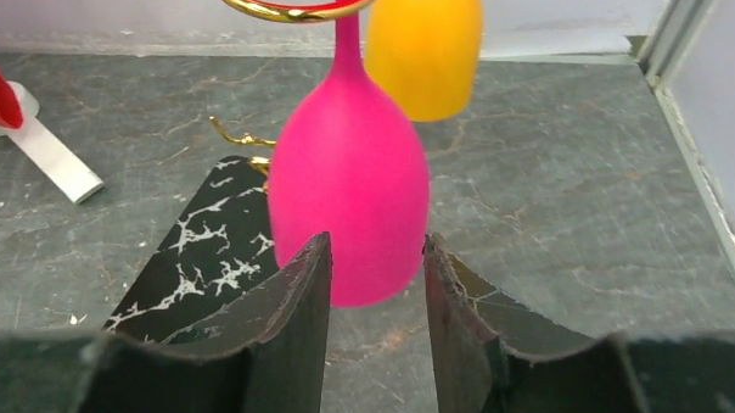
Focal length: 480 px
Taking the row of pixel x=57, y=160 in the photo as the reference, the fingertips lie below it.
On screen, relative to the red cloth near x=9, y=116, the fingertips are lower.
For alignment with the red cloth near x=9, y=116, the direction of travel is left.
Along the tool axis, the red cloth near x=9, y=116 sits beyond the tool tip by 23.3 cm.
